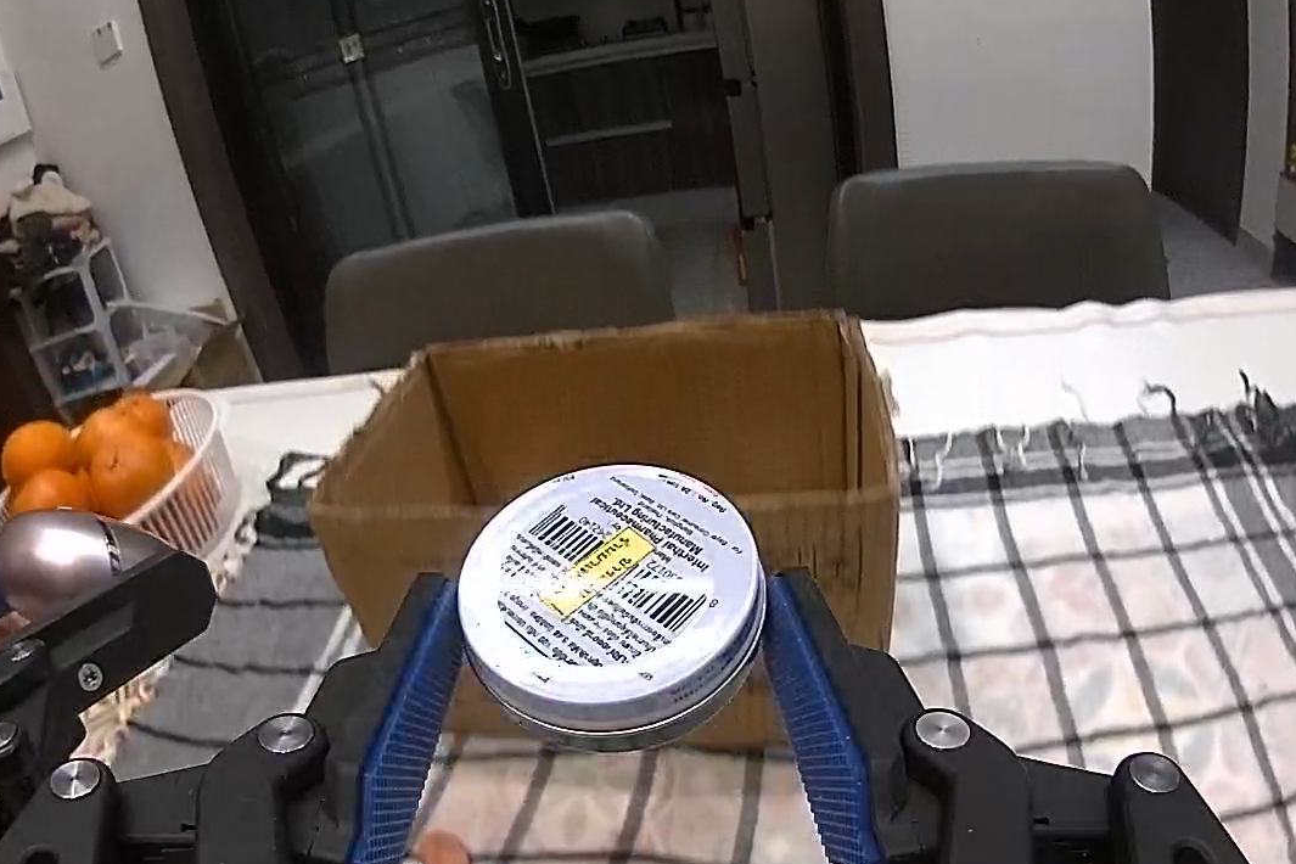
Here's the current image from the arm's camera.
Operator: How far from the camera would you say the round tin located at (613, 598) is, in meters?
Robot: Around 0.110 m.
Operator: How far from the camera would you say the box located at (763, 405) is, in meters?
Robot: Around 0.380 m.
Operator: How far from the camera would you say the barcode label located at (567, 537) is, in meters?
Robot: Around 0.119 m.
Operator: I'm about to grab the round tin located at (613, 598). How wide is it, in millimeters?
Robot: Roughly 46 mm.
